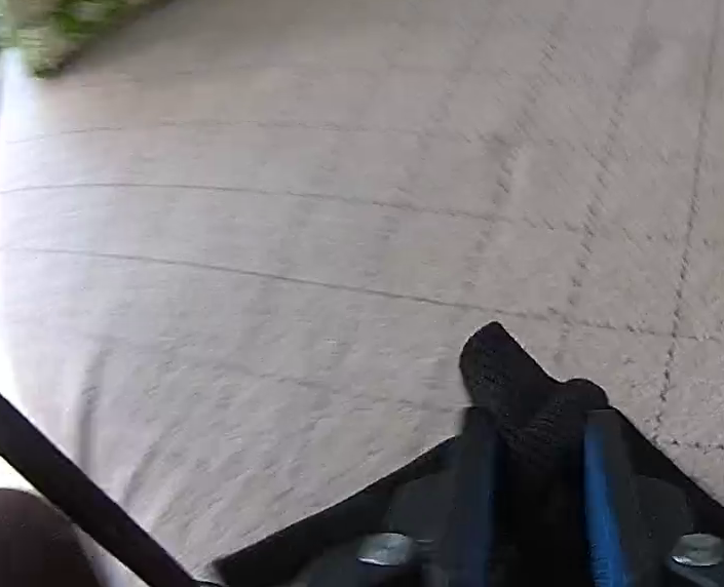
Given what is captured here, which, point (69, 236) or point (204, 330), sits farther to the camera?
point (69, 236)

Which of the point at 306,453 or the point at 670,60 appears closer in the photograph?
the point at 306,453

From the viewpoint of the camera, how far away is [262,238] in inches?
8.91

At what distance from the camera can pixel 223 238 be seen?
23.2cm

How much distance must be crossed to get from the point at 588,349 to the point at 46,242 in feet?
0.770

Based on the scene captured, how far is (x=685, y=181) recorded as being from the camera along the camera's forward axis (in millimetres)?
189

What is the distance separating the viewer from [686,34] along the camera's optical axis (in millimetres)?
217

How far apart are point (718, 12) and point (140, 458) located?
28.7 cm

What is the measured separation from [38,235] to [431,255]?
19.1 cm

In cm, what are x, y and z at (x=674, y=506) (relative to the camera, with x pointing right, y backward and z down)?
(4.4, -8.1, 3.3)

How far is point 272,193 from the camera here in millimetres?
234

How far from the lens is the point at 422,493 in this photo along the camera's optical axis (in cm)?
9.4

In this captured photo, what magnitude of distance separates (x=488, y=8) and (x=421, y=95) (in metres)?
0.057

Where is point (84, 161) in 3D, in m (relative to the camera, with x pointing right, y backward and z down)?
(-0.137, -0.280, -0.059)

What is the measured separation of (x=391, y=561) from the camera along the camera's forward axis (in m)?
0.077

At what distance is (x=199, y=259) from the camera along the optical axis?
0.231 meters

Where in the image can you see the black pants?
(527, 384)

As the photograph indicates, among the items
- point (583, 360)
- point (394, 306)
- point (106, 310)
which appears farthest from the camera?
point (106, 310)
